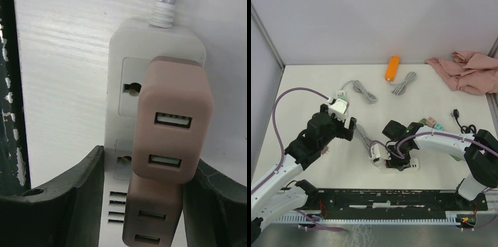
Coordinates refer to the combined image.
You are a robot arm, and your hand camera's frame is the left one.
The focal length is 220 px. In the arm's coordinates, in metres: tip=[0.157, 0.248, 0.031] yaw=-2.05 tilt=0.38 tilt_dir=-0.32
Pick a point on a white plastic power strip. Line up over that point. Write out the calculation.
White plastic power strip: pixel (133, 46)
Going straight down, the gripper lands at: (142, 149)
Gap right in the image: about -0.002 m
Gap up in the image: about 0.068 m
Image right, in the arm's axes = (cos(yaw), sin(yaw)) = (cos(-2.05), sin(-2.05)) = (-0.461, -0.887)
Image up, in the arm's axes = (-sin(yaw), cos(yaw)) = (0.887, -0.461)
Move = gap right * image right + gap up * image up = -0.002 * (-0.461, -0.887) + 0.068 * (0.887, -0.461) = (0.061, -0.030) m
New position = tip + move = (0.157, 0.248) + (0.061, -0.030) = (0.218, 0.218) m
Distance to move = sqrt(0.061^2 + (-0.030)^2) = 0.068 m
Lined up before moving (within 0.02 m)? 0.068 >= 0.02, so no
